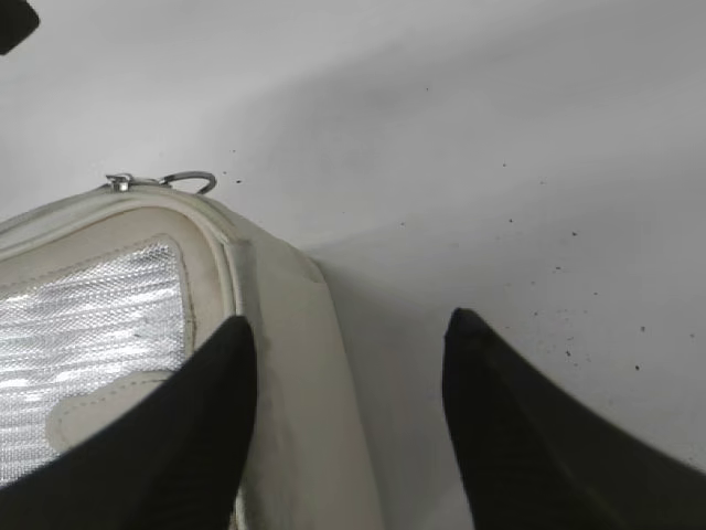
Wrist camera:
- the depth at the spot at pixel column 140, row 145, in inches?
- 12.4 in.
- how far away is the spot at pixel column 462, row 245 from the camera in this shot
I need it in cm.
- 26.0 cm.
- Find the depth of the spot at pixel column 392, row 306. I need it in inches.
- 10.4 in.
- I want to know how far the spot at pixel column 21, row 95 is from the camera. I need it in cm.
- 34.4 cm.
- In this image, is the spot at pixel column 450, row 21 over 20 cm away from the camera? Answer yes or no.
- Yes.
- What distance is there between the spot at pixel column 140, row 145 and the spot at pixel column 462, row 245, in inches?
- 7.6 in.
